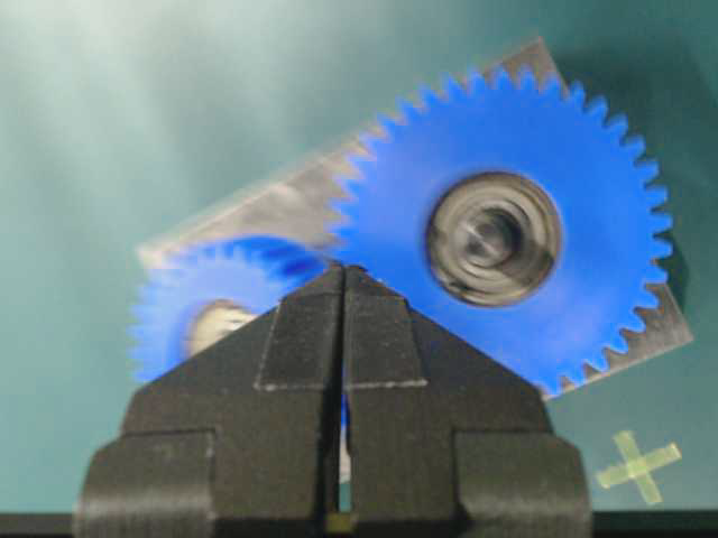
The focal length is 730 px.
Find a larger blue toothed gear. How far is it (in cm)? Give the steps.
Location: (536, 133)
Edge pixels: (380, 121), (655, 297)
Apparent size = √((655 - 380)² + (297 - 121)²) = 326 px
True size ≈ 7.9 cm
Distance from the camera = focal length · true size / apparent size = 730 · 7.9 / 326 = 17.7 cm
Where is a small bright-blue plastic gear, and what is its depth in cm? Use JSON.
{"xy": [250, 271], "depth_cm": 17.8}
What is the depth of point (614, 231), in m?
0.171
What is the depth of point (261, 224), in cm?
24.8
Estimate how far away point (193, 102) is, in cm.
25.4
